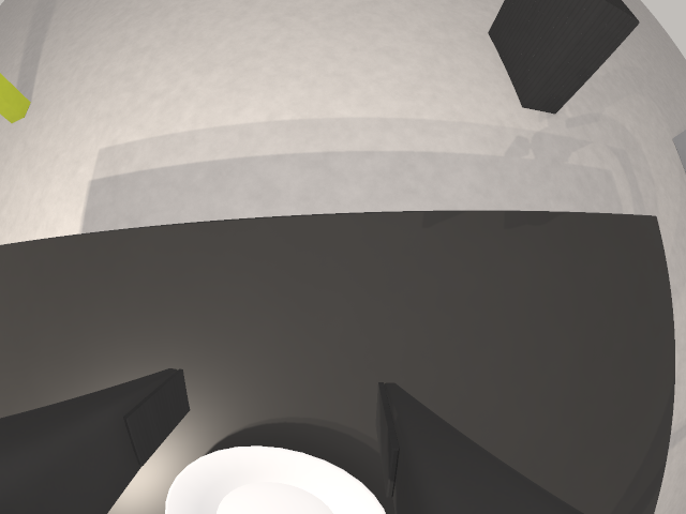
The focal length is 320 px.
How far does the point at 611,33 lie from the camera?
0.593 m

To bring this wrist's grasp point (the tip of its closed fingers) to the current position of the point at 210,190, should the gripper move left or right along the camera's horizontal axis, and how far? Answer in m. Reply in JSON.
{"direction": "left", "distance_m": 0.395}

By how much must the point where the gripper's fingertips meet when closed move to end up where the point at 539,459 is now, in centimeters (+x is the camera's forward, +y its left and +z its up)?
(13.9, -21.8, -15.8)

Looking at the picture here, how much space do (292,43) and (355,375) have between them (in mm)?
1302

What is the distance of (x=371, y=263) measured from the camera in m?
0.267

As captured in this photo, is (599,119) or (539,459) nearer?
(539,459)

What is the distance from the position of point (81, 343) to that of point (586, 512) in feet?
1.958

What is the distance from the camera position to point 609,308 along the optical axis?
270mm

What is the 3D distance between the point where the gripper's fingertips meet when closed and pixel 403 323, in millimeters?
180

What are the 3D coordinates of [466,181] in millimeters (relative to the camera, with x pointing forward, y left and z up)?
(981, -409, 250)

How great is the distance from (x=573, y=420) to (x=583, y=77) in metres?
1.242

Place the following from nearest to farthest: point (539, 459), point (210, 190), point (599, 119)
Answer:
point (539, 459), point (210, 190), point (599, 119)

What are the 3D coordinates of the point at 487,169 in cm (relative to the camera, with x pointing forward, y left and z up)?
(99.7, -49.8, 30.2)

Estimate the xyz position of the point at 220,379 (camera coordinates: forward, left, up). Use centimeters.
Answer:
(23.9, 10.2, -10.2)

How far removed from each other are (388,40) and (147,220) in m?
1.167

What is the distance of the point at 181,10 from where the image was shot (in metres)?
1.147

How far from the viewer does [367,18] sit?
1150 mm

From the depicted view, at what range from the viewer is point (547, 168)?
102.1 cm

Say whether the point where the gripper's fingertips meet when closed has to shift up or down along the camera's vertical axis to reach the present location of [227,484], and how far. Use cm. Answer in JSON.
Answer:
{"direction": "down", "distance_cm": 14.8}

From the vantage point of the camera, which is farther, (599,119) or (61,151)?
(599,119)

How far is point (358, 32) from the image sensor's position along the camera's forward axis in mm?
1122

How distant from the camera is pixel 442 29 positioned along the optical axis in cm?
116.5

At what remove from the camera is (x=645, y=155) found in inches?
43.86

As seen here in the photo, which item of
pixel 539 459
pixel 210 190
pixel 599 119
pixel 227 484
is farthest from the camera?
pixel 599 119

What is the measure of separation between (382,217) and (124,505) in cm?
39.3

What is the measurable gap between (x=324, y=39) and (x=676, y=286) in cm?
203.7
